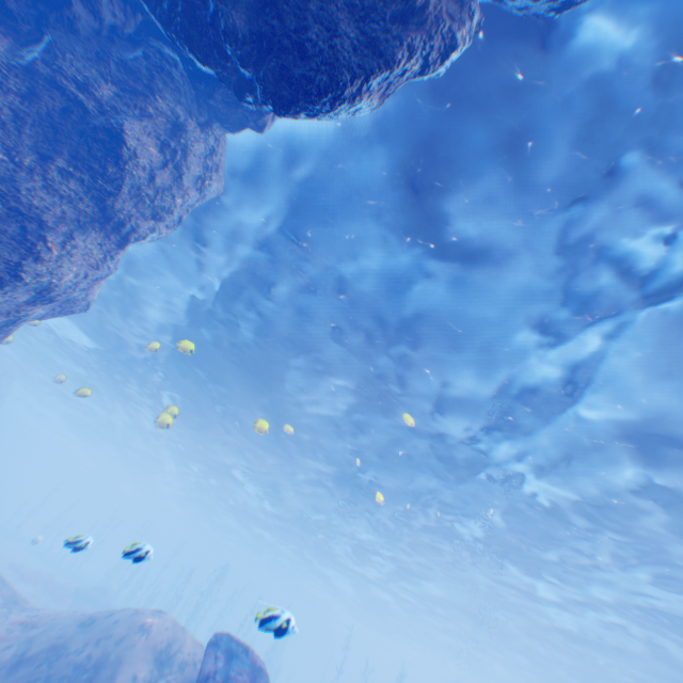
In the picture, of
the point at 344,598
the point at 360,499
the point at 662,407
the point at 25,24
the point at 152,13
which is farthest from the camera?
the point at 344,598

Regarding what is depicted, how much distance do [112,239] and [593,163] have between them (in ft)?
34.3

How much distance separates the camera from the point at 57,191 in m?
6.86

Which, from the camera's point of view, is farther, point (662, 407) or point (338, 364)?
point (338, 364)

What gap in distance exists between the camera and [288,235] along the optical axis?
1080cm

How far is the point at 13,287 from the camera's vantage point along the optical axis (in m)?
6.68

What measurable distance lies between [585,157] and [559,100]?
1.18 metres

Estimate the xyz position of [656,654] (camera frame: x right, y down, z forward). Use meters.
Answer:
(18.28, 18.16, 19.80)

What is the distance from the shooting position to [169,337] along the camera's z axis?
1867cm

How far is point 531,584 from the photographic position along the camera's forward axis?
2044cm

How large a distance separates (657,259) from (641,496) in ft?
30.9

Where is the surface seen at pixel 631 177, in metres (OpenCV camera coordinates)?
(5.57, -3.15, 6.56)

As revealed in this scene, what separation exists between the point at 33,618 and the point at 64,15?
14.4 metres

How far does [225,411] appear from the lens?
72.8 feet

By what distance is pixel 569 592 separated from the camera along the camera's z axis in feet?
62.9

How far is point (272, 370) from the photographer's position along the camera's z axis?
16547 mm

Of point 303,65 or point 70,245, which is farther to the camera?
point 70,245

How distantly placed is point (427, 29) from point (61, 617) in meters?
16.2

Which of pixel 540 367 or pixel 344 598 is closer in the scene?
pixel 540 367

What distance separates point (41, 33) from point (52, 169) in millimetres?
2240

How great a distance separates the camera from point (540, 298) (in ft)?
29.0

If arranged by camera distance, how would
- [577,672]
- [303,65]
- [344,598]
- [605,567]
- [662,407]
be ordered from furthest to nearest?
[344,598], [577,672], [605,567], [662,407], [303,65]

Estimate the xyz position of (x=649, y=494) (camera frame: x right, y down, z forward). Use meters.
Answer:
(10.62, 5.28, 11.78)
